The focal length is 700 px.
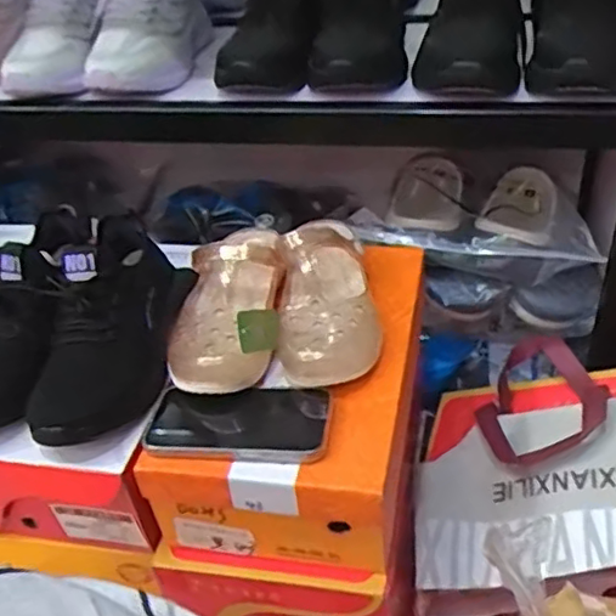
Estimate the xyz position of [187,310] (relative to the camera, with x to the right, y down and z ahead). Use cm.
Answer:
(-10.6, 0.2, 62.2)

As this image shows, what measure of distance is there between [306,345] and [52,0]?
476 mm

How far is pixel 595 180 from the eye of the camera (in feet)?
3.010

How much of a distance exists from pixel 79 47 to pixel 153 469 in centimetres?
46.5

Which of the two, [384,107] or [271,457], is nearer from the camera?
[271,457]

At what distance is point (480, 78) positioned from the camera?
0.632 meters

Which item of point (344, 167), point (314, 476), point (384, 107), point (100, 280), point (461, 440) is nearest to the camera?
point (314, 476)

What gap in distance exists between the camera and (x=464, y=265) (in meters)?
0.776

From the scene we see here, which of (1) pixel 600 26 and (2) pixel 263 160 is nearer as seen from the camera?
(1) pixel 600 26

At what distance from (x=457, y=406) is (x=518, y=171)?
0.943ft

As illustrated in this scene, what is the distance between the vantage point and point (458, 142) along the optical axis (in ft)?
2.580

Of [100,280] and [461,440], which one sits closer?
[100,280]

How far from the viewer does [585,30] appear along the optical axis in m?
0.622

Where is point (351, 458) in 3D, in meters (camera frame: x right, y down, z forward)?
(0.033, 0.114, 0.534)

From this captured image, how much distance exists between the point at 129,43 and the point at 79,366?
0.342 meters

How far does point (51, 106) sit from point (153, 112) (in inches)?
4.38

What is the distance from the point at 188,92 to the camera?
71.7 cm

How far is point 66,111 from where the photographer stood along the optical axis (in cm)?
73.6

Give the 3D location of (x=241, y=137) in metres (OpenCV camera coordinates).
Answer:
(-0.065, -0.166, 0.689)

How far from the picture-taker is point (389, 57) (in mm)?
685

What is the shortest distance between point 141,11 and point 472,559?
0.622 metres

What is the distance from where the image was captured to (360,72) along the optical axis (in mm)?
686

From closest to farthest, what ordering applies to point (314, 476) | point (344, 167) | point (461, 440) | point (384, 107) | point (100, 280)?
point (314, 476) → point (100, 280) → point (384, 107) → point (461, 440) → point (344, 167)
